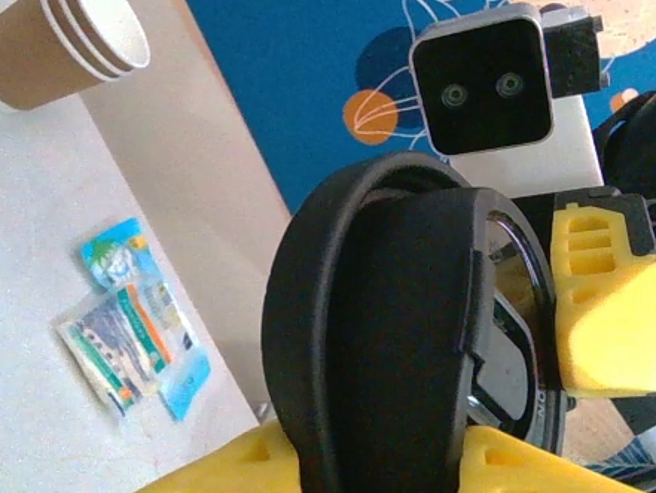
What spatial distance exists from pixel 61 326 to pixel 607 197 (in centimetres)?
39.6

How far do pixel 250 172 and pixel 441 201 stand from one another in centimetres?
60.4

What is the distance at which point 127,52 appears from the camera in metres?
0.468

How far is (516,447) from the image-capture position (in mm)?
80

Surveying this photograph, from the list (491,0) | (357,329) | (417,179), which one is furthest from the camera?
(491,0)

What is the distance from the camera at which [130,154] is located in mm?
695

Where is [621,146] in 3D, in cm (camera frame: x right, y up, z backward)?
(13.0, 4.4, -24.9)

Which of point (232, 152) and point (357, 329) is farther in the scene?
point (232, 152)

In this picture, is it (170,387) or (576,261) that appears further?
(170,387)

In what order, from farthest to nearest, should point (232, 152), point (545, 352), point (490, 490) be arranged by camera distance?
point (232, 152), point (545, 352), point (490, 490)

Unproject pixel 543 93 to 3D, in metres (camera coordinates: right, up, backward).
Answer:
(0.069, 0.049, -0.181)

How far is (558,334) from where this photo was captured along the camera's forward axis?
0.408 feet

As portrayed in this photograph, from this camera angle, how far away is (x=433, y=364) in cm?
8.3

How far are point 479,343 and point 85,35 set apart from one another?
0.442 meters

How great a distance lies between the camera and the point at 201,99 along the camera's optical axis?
2.213ft

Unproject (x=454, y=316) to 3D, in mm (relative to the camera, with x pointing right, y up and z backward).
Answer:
(19, -10, -85)

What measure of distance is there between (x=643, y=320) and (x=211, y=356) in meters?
0.562

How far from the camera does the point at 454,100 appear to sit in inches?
7.42

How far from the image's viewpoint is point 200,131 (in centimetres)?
68.3

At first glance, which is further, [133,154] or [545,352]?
[133,154]

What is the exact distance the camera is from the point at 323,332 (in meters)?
0.083

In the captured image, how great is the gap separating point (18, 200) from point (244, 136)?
0.271 m

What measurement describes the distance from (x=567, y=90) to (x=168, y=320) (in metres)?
0.462
